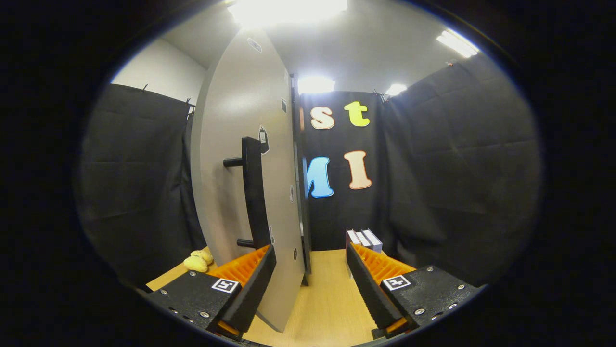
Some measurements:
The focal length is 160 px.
### Assess if the point at x=388, y=260 is at a larger distance from the camera than the point at x=188, y=164.
Nope.

### depth from camera for the point at x=422, y=136
Reply in plain English.
The depth is 0.783 metres.

### distance from camera to the point at x=198, y=221? Reply in plain English.
I'd estimate 0.910 metres.

### The point at x=433, y=147 is less than 1.6 metres from camera, true?
Yep.

### Please identify which of the point at x=440, y=167 and the point at x=324, y=147 is nearest the camera. Reply in plain English.
The point at x=440, y=167 is in front.

### how far is the point at x=324, y=147 from the point at x=433, y=147 in real life
Reply in plain English.
My estimate is 0.745 metres.

